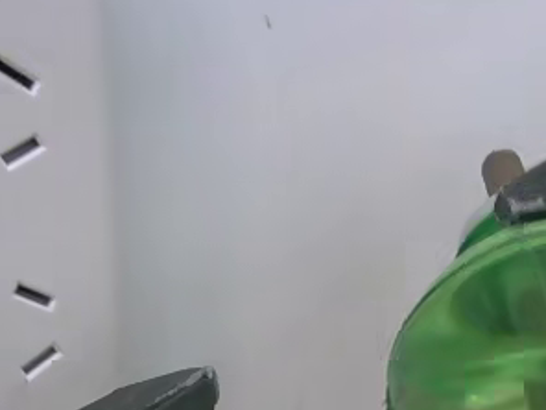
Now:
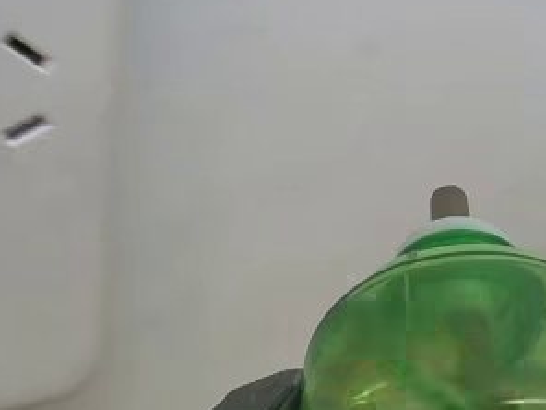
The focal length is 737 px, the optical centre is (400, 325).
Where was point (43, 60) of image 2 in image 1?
[49, 299]
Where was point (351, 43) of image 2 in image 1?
[338, 199]
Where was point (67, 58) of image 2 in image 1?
[69, 292]
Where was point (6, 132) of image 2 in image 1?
[23, 367]
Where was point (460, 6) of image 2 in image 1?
[438, 141]
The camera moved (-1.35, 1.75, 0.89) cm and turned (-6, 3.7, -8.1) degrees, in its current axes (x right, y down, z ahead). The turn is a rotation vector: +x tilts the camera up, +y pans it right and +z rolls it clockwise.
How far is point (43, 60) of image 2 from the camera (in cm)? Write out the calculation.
Same point in image 1: (49, 299)
Lens distortion: small
Without the rotation = (49, 299) rotated by (6, -3.7, 8.1) degrees = (-3, 164)
Disparity in y = 164 − 60 = 104 px
Pixels from centre = 164 − 325 = -161 px
Depth = (focal length × move down − pixels from centre × move ahead) / disparity = (737 × 1.75 − (-161) × 0.89) / 104 = (1289.75 − (-143.29)) / 104 = 1433.04 / 104 = 13.8 cm
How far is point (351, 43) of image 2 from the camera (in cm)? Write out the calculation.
Same point in image 1: (338, 199)
Lens distortion: small
Without the rotation = (338, 199) rotated by (6, -3.7, 8.1) degrees = (312, 106)
Disparity in y = 106 − 43 = 63 px
Pixels from centre = 106 − 325 = -219 px
Depth = (focal length × move down − pixels from centre × move ahead) / disparity = (737 × 1.75 − (-219) × 0.89) / 63 = (1289.75 − (-194.91)) / 63 = 1484.66 / 63 = 23.6 cm
